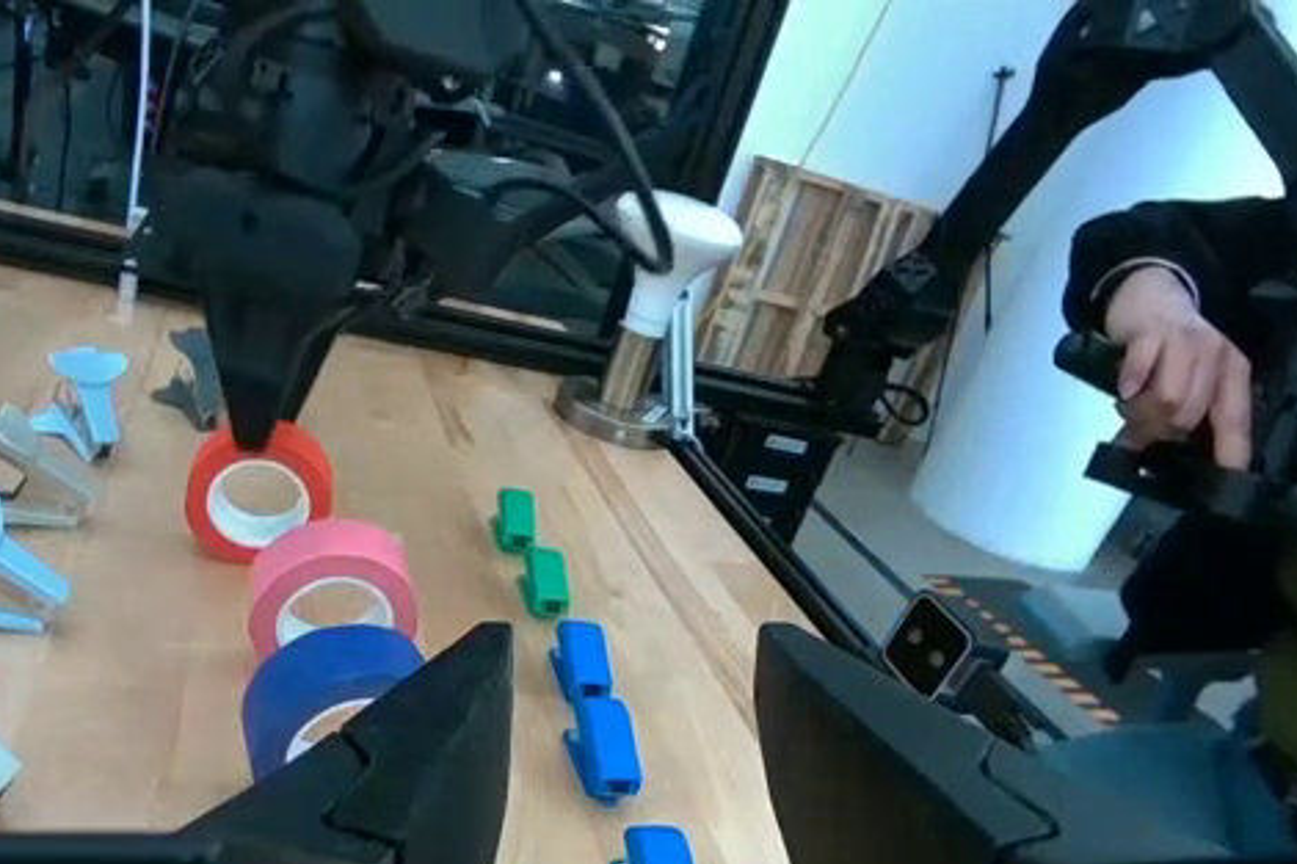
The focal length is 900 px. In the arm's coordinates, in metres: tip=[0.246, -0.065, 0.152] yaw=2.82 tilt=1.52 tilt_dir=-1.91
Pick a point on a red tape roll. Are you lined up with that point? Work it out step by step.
Red tape roll: pixel (230, 534)
Going straight down, the gripper lands: below the picture
Error right in the picture ≈ -0.115 m
Error up in the picture ≈ 0.267 m
Picture right, in the arm's axes = (cos(yaw), sin(yaw)) = (cos(2.82), sin(2.82)) = (-0.949, 0.316)
Picture up, in the arm's axes = (-sin(yaw), cos(yaw)) = (-0.316, -0.949)
Move = error right × picture right + error up × picture up = -0.115 × (-0.949, 0.316) + 0.267 × (-0.316, -0.949) = (0.025, -0.290) m
Goal = tip + move = (0.246, -0.065) + (0.025, -0.290) = (0.271, -0.355) m
Distance to move = √(0.025² + (-0.290)²) = 0.291 m
Lined up (within 0.02 m)? 0.291 ≥ 0.02, so no
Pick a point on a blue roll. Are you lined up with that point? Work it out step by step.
Blue roll: pixel (335, 666)
Going straight down, the gripper lands: below the picture
Error right in the picture ≈ -0.044 m
Error up in the picture ≈ 0.118 m
Picture right, in the arm's axes = (cos(yaw), sin(yaw)) = (cos(2.82), sin(2.82)) = (-0.949, 0.316)
Picture up, in the arm's axes = (-sin(yaw), cos(yaw)) = (-0.316, -0.949)
Move = error right × picture right + error up × picture up = -0.044 × (-0.949, 0.316) + 0.118 × (-0.316, -0.949) = (0.004, -0.126) m
Goal = tip + move = (0.246, -0.065) + (0.004, -0.126) = (0.250, -0.191) m
Distance to move = √(0.004² + (-0.126)²) = 0.126 m
Lined up (within 0.02 m)? 0.126 ≥ 0.02, so no
